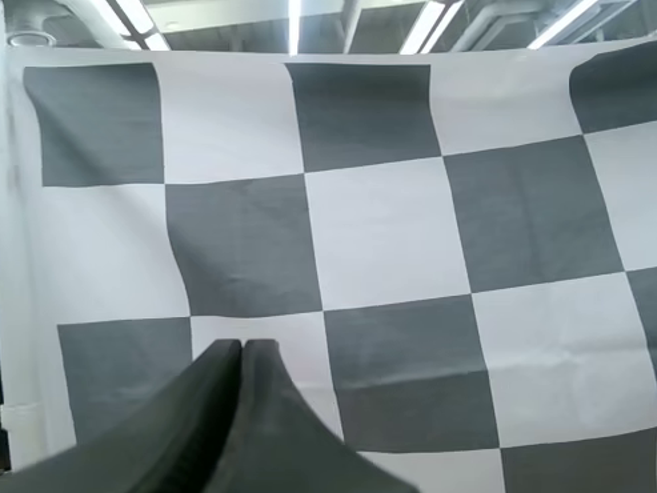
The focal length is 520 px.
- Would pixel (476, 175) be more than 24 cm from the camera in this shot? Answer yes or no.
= Yes.
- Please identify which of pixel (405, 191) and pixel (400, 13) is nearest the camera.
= pixel (405, 191)
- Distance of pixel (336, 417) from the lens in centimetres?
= 55.5
